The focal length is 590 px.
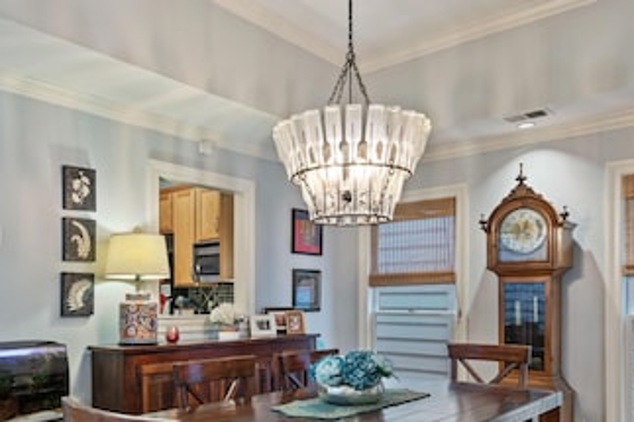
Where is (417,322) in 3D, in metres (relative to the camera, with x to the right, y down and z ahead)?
(0.85, 0.99, 5.14)

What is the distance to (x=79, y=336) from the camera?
3442 mm

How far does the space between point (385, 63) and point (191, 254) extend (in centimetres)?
243

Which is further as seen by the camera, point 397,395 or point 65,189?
point 65,189

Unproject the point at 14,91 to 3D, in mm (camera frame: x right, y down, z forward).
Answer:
(-1715, -671, 3283)

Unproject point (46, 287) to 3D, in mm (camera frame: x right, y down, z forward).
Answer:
(-1601, 448, 3294)

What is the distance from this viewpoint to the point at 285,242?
5.08m

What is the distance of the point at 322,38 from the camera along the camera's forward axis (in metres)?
4.66

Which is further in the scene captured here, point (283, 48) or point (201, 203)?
point (201, 203)

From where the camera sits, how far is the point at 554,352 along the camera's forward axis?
4.26 meters

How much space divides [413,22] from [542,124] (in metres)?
1.19

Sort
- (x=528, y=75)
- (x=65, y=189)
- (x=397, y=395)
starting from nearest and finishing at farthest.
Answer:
(x=397, y=395), (x=65, y=189), (x=528, y=75)

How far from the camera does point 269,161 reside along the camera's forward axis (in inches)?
199

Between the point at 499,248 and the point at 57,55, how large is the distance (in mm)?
3257

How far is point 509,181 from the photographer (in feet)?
15.9

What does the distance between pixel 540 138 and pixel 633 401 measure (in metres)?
1.99

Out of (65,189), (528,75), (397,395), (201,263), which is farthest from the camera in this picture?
(201,263)

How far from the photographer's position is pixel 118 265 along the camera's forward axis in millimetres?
3504

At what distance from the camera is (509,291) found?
4510 millimetres

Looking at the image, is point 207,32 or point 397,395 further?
point 207,32

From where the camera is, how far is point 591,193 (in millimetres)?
4510

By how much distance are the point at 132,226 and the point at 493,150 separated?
288 cm

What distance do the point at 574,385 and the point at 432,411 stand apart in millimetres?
2382
